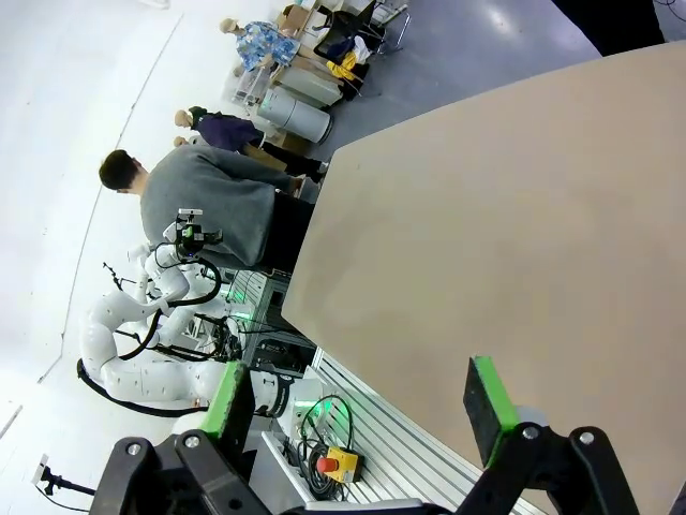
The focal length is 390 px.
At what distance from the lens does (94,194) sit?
3636 millimetres

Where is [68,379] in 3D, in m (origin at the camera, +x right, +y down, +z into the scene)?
(-3.078, 1.280, 3.426)

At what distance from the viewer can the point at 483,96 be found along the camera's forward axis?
66.4 cm

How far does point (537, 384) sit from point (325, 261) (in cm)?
74.7

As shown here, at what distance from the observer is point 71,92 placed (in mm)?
3304

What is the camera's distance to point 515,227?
20.45 inches

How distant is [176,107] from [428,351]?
14.209 feet

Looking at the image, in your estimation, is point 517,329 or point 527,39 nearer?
point 517,329

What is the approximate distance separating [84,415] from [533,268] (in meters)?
4.22

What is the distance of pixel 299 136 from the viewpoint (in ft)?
15.69

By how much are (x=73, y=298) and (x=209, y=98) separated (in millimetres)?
2789

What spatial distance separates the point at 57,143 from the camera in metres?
3.34

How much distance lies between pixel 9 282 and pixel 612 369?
5031 millimetres

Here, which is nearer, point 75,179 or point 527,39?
point 527,39

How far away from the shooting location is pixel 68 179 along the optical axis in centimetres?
346.9

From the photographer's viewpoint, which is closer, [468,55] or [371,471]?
[371,471]

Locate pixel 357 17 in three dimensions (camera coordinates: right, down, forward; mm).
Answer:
(139, -2584, 3511)

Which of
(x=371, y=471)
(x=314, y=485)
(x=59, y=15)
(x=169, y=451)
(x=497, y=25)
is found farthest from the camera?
(x=59, y=15)

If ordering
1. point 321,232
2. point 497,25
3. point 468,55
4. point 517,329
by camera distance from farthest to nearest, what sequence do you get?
point 468,55 > point 497,25 > point 321,232 > point 517,329

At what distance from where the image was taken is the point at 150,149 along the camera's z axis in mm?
3859

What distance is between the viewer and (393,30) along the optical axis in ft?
11.97

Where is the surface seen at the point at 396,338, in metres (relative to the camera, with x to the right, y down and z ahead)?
(0.094, 0.134, 0.693)

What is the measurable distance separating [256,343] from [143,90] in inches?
133.07
